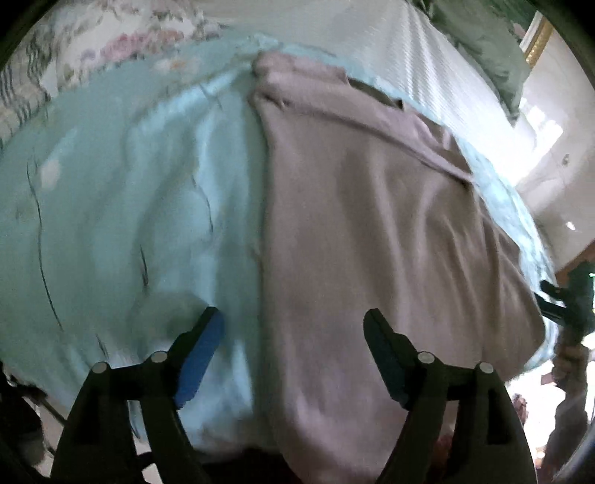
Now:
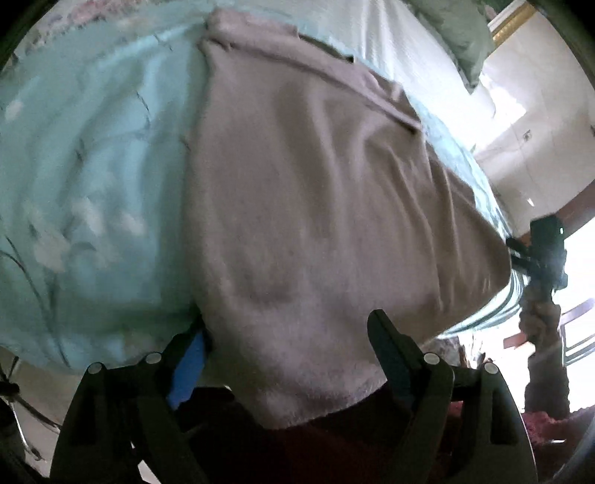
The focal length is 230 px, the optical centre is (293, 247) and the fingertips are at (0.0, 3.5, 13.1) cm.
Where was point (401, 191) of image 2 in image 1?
[457, 274]
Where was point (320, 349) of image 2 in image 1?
[369, 438]
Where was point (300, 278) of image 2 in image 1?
[359, 378]
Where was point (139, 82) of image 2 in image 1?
[193, 161]
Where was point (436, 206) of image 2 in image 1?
[487, 283]
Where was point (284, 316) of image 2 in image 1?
[342, 415]
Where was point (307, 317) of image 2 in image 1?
[361, 413]
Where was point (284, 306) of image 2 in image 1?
[343, 406]
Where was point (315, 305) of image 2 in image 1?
[370, 400]
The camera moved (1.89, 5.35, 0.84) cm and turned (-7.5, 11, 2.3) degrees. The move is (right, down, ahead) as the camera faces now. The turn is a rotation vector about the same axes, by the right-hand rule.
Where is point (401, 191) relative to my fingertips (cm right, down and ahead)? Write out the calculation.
Match in image 1: (457, 274)
Lens distortion: too large to triangulate
Depth by eye ≈ 22.1 cm
Right of the camera ≈ 11.6 cm
Down from the camera ≈ -6.0 cm
From the fingertips = (right, down, depth) - fingertips = (11.6, -6.0, 22.1) - (0.0, 3.5, 13.1) = (11.6, -9.5, 9.0) cm
Between the fingers? no
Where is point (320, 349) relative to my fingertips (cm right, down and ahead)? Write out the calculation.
Match in image 1: (369, 438)
Lens distortion: too large to triangulate
Depth by eye ≈ 11.3 cm
Right of the camera ≈ 1.5 cm
Down from the camera ≈ 5.4 cm
From the fingertips = (right, down, depth) - fingertips = (1.5, 5.4, 11.3) - (0.0, 3.5, 13.1) = (1.5, 1.9, -1.8) cm
Between the fingers? maybe
